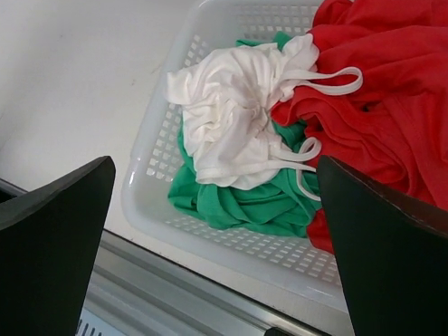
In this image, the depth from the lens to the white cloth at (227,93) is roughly 31.4cm.
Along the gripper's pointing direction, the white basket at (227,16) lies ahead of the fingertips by 26.1cm.
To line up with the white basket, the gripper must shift right.
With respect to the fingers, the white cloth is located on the right.
